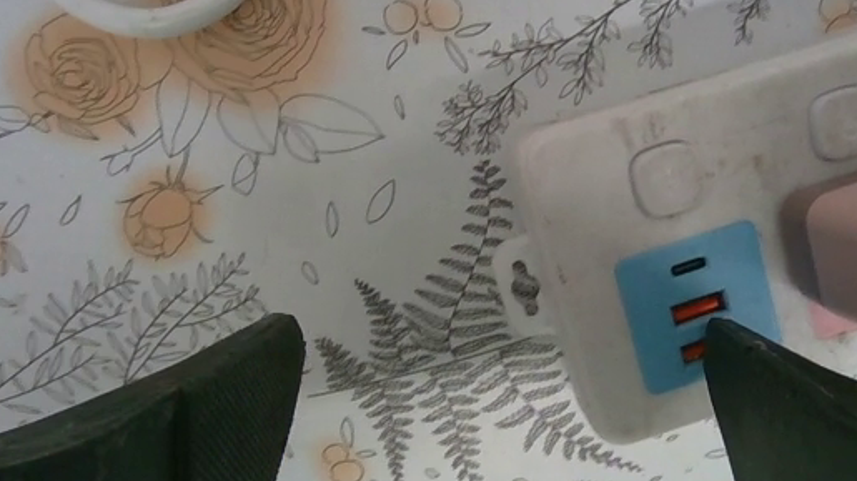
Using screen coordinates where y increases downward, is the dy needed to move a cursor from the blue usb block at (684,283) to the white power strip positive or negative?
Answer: Negative.
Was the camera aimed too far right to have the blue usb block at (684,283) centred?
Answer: No.
